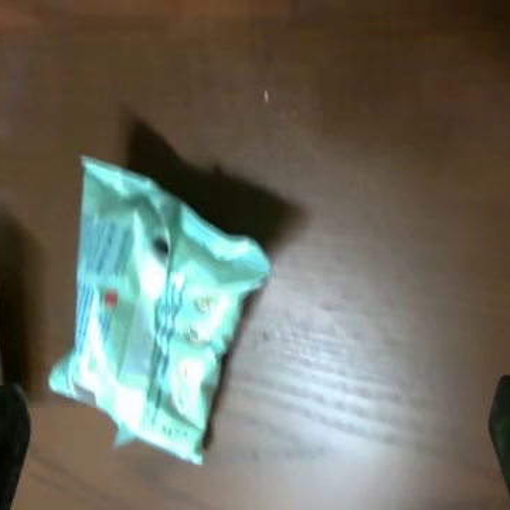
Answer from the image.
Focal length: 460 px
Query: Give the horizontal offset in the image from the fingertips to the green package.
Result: 3.2 cm to the left.
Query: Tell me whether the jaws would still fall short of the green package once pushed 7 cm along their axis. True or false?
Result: True.
